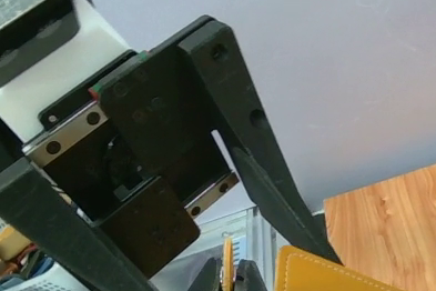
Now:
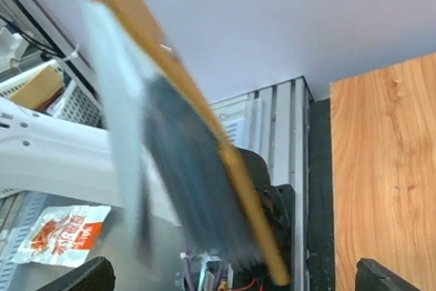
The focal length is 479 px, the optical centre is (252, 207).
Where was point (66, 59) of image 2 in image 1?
hidden
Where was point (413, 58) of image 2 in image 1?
[397, 175]
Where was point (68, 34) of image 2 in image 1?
hidden
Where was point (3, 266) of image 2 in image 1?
out of view
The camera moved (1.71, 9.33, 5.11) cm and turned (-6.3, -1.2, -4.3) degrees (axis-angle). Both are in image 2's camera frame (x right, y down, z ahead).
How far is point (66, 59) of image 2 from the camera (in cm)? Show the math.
Same point in image 1: hidden, so can't triangulate
Depth by eye ≈ 68.1 cm
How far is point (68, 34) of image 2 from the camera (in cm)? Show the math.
Same point in image 1: hidden, so can't triangulate
Depth by eye ≈ 66.8 cm
